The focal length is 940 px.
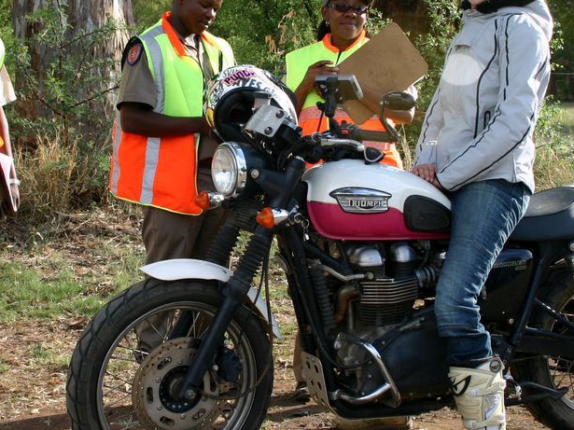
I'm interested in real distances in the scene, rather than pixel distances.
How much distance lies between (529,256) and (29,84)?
19.4 feet

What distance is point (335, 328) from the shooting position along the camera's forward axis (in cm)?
398

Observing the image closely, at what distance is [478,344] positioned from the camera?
3.89 metres

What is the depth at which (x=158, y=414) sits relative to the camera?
378 centimetres

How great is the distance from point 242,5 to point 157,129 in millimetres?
27919

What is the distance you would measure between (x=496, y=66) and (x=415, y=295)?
1023 millimetres

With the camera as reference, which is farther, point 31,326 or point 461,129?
point 31,326

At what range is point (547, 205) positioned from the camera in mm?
4338

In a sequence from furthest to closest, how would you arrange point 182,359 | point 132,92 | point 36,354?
point 36,354, point 132,92, point 182,359

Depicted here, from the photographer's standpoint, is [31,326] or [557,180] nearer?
[31,326]

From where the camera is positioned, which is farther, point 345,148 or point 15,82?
point 15,82

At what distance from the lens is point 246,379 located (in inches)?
157

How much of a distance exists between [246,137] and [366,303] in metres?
0.86

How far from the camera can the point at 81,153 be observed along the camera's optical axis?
883cm

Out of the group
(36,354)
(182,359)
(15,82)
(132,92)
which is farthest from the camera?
(15,82)

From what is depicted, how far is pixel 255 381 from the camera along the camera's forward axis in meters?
3.97

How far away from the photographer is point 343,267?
3.91 meters

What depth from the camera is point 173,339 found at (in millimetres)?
3838

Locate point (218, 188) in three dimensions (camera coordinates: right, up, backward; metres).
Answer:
(-0.28, 0.11, -3.81)

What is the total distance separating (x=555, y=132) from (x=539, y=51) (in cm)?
715

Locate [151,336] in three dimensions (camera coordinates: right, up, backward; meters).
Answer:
(-0.57, -0.51, -3.97)

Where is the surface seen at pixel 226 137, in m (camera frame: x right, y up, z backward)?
(-0.26, 0.33, -3.95)

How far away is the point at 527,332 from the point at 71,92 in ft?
19.0
